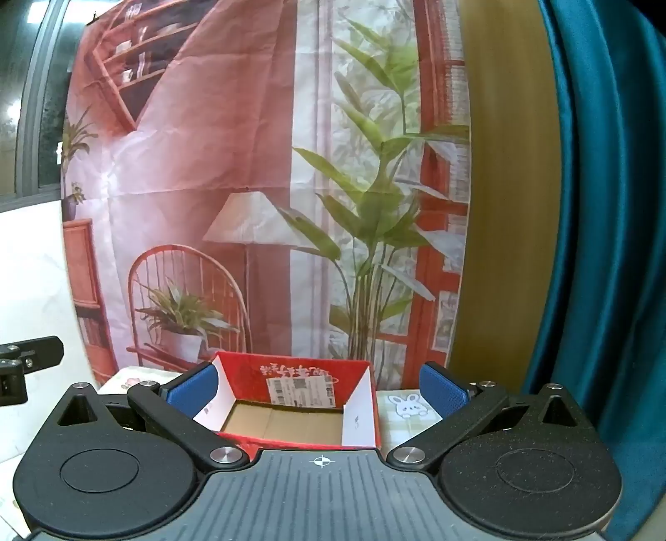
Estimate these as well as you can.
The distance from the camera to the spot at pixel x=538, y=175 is 552 mm.
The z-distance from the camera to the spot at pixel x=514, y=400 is 77 mm.
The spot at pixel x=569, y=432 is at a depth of 52 mm.
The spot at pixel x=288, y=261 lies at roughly 706 mm from the camera.
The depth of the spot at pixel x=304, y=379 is 584 mm.
